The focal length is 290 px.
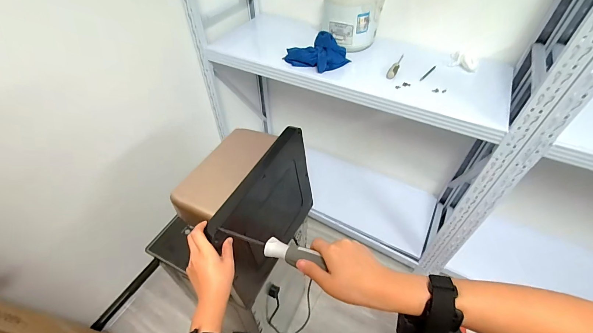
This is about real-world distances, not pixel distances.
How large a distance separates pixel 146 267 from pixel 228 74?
105.1 centimetres

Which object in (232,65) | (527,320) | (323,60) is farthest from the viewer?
(232,65)

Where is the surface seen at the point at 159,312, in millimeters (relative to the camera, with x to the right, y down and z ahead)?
(-654, 696, 1371)

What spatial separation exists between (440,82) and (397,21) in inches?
13.12

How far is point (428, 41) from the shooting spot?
1.14 metres

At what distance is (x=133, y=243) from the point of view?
1.38 m

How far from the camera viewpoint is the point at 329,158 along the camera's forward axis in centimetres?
165.8

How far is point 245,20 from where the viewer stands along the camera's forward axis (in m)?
1.45

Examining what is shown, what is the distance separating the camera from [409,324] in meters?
0.33

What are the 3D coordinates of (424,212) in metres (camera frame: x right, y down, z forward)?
(0.706, 0.253, 1.591)

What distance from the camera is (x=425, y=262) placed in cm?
138.5

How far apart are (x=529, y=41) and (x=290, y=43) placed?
988 mm

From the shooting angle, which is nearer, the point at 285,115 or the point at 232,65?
the point at 232,65

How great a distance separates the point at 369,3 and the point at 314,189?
3.136 feet

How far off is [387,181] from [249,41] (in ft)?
3.52

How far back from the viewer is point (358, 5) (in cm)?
103.4

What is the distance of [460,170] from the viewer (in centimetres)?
148.6

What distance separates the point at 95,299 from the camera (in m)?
1.25

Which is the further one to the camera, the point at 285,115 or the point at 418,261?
the point at 285,115

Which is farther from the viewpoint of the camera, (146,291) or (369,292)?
(146,291)

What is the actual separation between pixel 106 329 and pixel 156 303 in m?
0.25

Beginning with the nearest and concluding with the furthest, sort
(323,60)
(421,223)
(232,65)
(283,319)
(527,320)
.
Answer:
(527,320) → (323,60) → (232,65) → (283,319) → (421,223)

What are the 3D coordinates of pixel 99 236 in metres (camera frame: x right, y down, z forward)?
(-0.867, 0.308, 1.264)
